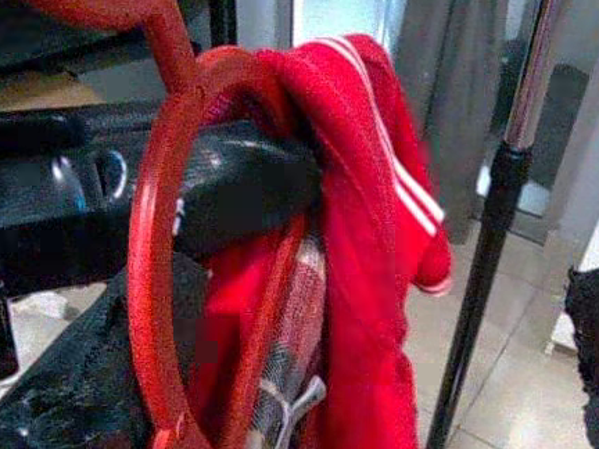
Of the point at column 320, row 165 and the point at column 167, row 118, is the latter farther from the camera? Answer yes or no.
No.

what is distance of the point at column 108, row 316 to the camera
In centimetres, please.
Depth: 7.6 cm.

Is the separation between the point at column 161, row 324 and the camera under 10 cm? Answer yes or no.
Yes.

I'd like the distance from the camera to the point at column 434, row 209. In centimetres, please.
The depth is 19.5 cm.

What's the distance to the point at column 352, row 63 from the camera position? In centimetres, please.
I'd estimate 16.2 cm.

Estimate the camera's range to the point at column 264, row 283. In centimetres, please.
13.1 cm from the camera.

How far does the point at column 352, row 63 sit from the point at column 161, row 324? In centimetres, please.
They're about 11.2 cm apart.

